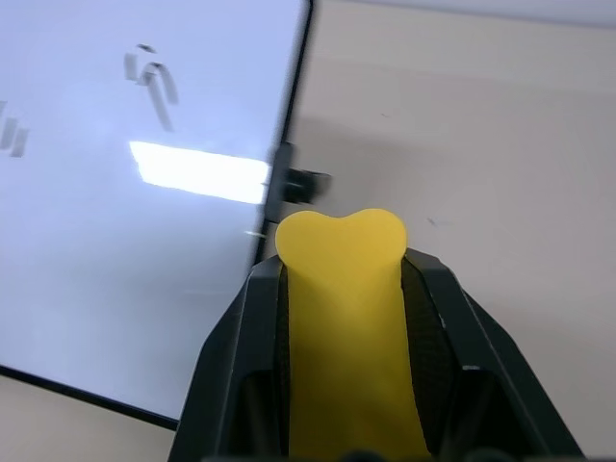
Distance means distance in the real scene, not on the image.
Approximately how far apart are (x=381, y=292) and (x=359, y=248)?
0.012 meters

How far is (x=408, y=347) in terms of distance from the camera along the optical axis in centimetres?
8.6

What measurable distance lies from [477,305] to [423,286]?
0.035ft

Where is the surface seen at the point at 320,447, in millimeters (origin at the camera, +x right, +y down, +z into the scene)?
(4, 44, 77)

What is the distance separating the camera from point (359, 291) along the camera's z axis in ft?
0.291

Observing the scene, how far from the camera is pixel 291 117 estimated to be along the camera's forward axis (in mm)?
164

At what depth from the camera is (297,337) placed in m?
0.086

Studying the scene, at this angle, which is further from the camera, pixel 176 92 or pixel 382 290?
pixel 176 92

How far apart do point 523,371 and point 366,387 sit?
0.032 m

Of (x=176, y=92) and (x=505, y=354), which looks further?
(x=176, y=92)

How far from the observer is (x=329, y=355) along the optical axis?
84 mm

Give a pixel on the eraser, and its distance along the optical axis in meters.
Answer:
[344,328], 0.086 meters

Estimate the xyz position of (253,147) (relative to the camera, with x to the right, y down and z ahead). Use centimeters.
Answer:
(-2.1, -3.6, 16.5)

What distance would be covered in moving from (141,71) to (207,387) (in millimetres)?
164

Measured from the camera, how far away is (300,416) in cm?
7.9

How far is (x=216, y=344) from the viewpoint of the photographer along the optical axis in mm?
67

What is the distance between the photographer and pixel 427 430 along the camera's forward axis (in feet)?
0.236
